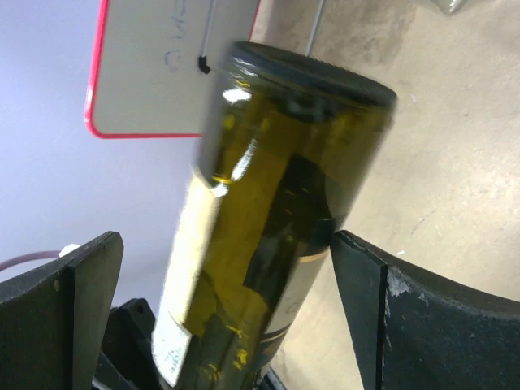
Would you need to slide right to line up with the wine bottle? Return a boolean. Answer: true
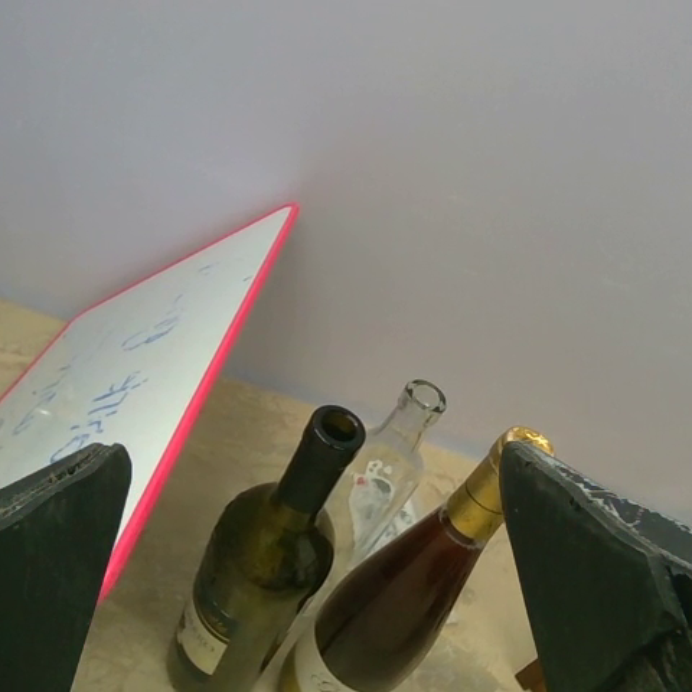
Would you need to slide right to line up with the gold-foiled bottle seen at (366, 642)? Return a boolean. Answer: true
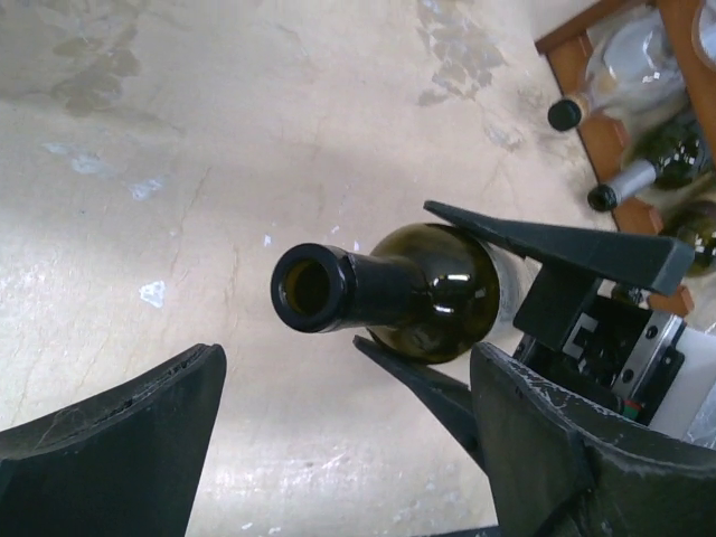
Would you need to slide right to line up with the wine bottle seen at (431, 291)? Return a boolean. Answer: true
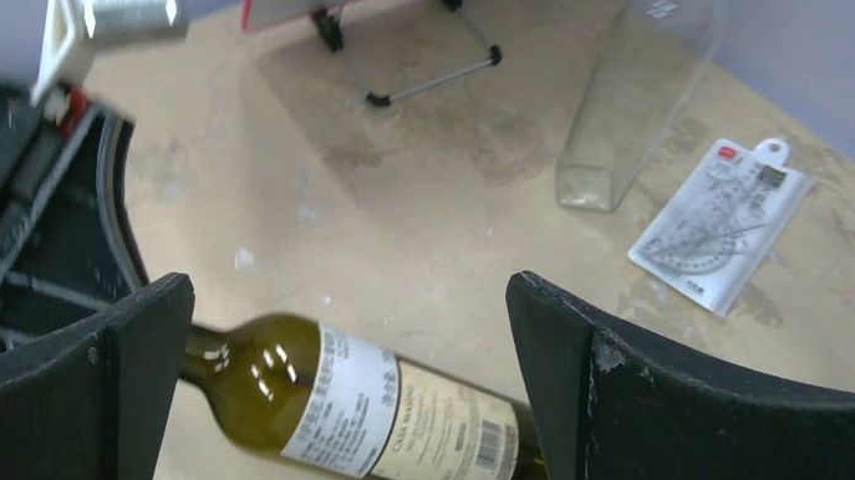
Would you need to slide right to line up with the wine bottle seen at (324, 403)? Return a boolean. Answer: false
